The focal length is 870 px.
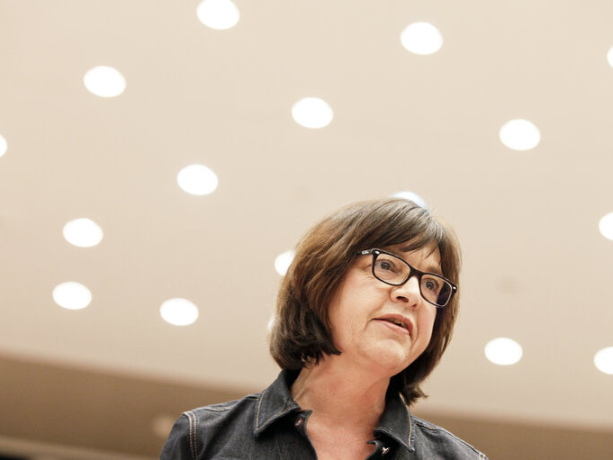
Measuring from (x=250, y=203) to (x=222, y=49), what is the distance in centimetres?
115

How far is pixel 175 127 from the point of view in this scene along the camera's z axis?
480 cm

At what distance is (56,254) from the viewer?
5.54m

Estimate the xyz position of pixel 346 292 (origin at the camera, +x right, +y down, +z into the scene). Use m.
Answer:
(0.07, 0.11, 1.48)

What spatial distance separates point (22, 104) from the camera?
475cm

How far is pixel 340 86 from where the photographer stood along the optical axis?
177 inches

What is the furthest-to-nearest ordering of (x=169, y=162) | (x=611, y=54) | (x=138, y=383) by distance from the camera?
(x=138, y=383) → (x=169, y=162) → (x=611, y=54)

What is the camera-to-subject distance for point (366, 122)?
466 centimetres

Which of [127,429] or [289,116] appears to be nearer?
[289,116]

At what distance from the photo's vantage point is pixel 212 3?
13.7ft

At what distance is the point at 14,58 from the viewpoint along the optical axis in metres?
4.56

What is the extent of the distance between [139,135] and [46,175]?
68 cm

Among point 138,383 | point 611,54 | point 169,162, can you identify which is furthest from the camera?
point 138,383

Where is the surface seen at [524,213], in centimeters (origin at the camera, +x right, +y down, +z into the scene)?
(127, -9, 504)

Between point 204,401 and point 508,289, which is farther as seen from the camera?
point 204,401

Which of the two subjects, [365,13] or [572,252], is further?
[572,252]

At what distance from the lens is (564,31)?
13.5 feet

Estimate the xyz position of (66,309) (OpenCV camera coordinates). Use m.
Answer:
(-1.62, 0.53, 5.86)

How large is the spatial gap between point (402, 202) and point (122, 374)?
512cm

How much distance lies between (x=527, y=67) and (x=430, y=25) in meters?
0.53

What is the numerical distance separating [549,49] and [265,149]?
163 centimetres

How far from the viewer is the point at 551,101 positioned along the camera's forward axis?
440 cm

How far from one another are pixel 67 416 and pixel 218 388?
4.48 feet
